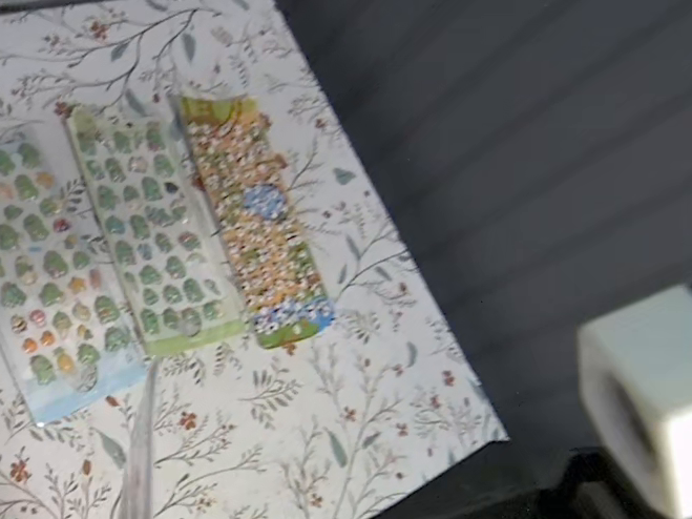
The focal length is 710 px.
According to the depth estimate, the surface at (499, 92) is 28.8 inches from the camera.
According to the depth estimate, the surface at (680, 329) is 5.8 inches from the camera.
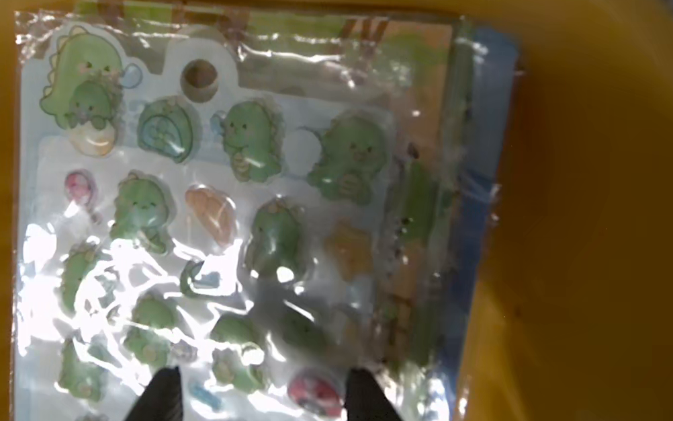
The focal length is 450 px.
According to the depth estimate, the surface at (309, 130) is 3.7 inches from the camera.
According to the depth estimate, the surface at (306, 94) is 3.7 inches from the camera.
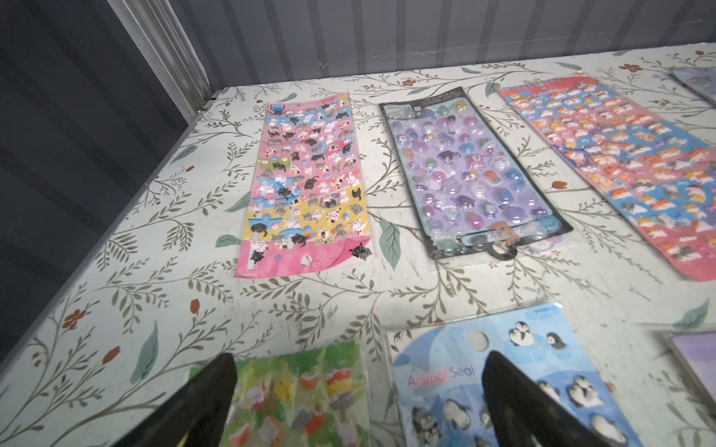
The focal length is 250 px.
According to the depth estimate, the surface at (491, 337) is 5.3 inches from the camera.
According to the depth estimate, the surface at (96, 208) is 10.9 inches from the camera.
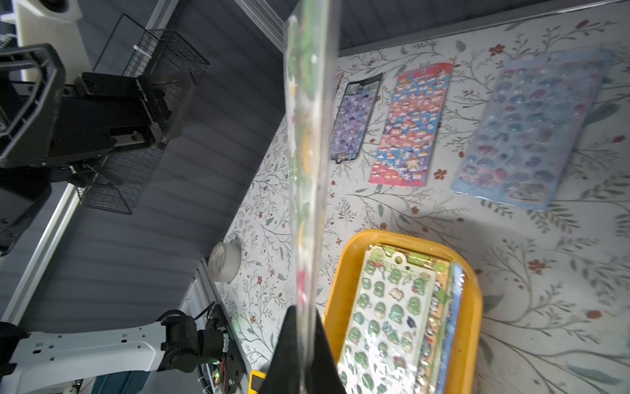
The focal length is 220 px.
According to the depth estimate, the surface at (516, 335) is 8.8 inches from the camera.
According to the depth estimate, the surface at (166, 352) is 16.9 inches from the camera.
